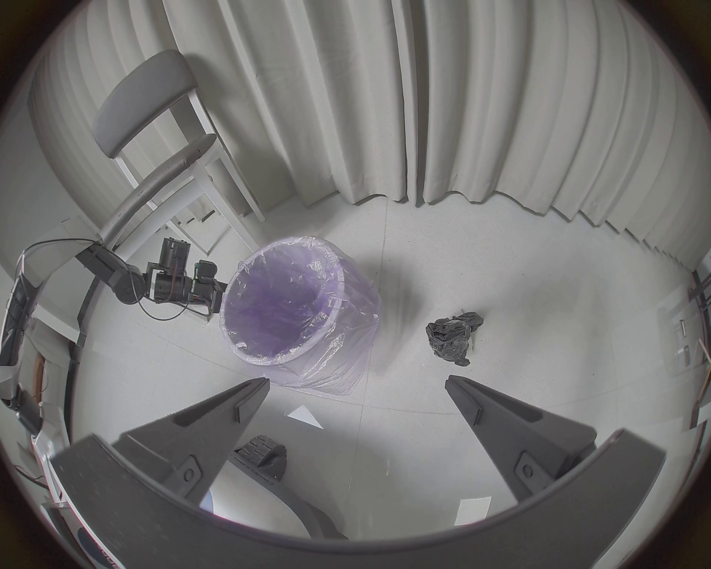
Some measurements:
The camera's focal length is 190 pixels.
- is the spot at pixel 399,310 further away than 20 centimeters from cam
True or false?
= True
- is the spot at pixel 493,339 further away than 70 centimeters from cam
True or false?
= False
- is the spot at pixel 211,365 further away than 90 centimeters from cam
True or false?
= False
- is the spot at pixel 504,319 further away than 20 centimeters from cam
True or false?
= True
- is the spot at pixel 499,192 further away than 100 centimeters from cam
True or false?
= False
